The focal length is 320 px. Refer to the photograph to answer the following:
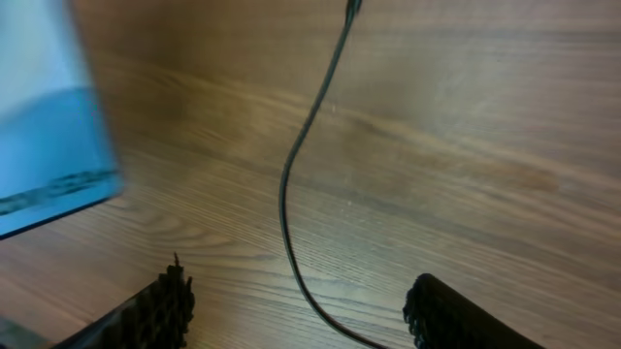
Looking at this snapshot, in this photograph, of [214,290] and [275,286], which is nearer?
[275,286]

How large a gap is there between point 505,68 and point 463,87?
32 mm

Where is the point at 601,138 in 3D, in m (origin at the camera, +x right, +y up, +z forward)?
(0.217, 0.026, 0.231)

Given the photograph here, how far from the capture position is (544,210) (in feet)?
0.823

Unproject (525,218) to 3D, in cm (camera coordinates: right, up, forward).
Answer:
(17.8, -3.7, 25.6)

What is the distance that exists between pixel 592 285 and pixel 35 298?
0.666 m

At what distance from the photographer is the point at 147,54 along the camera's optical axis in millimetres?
326

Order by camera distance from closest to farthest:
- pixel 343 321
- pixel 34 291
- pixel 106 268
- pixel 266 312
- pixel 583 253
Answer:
pixel 583 253 → pixel 343 321 → pixel 266 312 → pixel 106 268 → pixel 34 291

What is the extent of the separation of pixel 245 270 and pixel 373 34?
26.8 cm

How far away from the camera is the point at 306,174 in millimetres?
302

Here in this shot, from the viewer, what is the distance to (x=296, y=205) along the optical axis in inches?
12.26

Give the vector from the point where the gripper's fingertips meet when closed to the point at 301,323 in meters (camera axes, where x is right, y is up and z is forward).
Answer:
(-0.007, -0.127, 0.242)

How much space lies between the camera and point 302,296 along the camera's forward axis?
0.330 meters

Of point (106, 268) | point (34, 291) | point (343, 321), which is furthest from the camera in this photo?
point (34, 291)

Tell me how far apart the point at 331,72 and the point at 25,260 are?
1.651ft

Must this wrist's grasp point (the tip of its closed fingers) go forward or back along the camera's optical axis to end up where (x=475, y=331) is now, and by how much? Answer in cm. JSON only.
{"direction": "back", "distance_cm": 3.1}

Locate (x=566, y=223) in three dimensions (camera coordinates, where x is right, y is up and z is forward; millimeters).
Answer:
(206, -40, 248)

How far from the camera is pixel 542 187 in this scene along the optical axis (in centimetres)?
24.8

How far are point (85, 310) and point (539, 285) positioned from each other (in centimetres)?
53.8

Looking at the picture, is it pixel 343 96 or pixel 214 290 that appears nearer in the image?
pixel 343 96

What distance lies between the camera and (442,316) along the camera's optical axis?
77 mm

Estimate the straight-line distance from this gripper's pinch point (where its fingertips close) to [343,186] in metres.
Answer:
0.203

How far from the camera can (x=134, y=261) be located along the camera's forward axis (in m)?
0.387

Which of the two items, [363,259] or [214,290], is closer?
[363,259]

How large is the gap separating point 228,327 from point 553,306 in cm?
32.4

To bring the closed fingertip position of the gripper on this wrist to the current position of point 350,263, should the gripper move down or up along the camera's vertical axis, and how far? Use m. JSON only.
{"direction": "down", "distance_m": 0.053}

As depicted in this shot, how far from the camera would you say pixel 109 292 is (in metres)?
0.410
